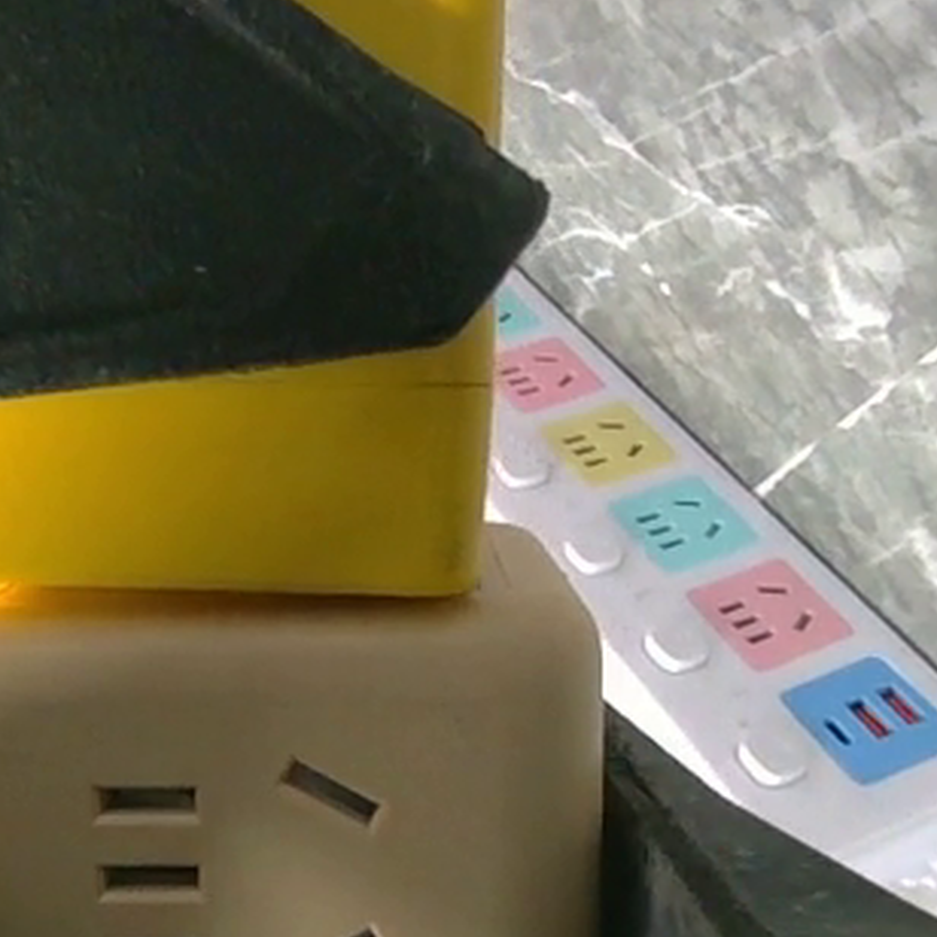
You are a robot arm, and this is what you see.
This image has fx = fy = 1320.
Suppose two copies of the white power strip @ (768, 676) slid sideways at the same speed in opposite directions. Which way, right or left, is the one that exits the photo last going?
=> left
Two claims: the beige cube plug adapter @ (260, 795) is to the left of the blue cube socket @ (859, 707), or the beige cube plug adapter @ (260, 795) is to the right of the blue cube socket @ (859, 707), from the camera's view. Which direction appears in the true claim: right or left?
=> left
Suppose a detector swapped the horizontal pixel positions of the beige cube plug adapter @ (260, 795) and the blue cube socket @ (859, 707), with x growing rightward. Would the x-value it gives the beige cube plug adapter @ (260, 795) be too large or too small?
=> too large
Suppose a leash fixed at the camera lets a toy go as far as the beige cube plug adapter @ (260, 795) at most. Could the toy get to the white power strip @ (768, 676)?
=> no
